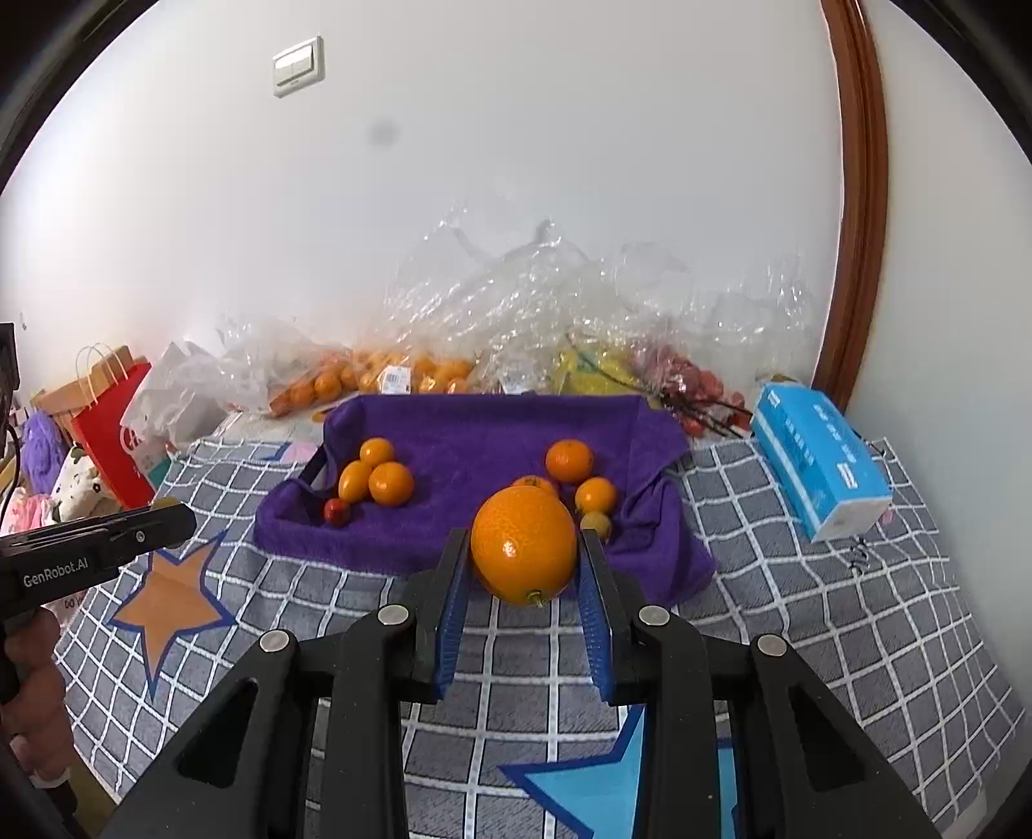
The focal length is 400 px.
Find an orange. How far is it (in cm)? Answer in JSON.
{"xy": [524, 534], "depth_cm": 10.6}
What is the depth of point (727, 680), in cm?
6.2
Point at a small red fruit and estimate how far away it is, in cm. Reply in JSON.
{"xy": [335, 511], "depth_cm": 31.7}
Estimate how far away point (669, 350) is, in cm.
43.7
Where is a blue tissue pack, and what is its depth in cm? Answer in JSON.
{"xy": [836, 490], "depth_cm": 24.0}
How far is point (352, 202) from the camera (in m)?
0.443
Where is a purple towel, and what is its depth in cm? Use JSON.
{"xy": [464, 446], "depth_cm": 40.7}
